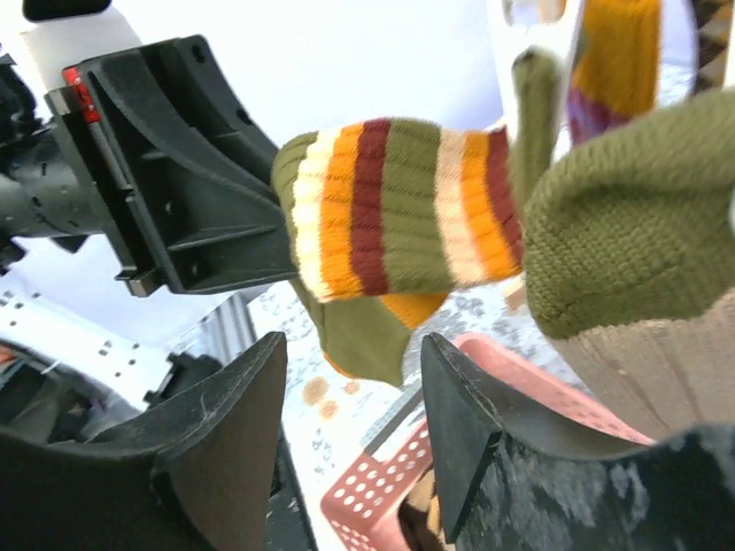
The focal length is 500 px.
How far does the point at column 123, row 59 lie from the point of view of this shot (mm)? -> 186 millimetres
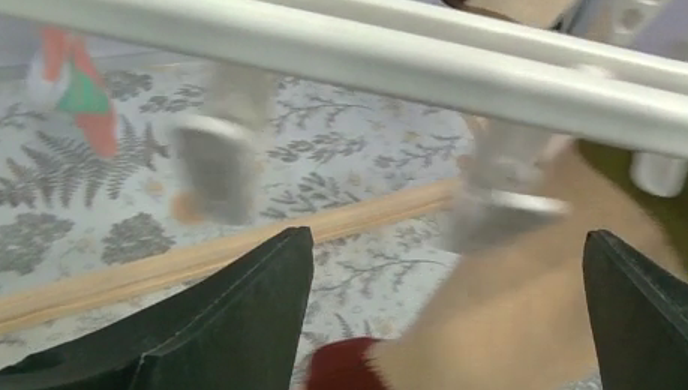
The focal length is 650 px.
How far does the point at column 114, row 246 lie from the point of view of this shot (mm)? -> 618 millimetres
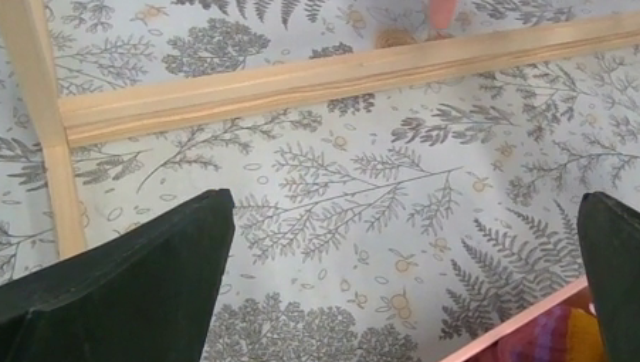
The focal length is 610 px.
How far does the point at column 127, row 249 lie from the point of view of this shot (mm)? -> 110 millimetres
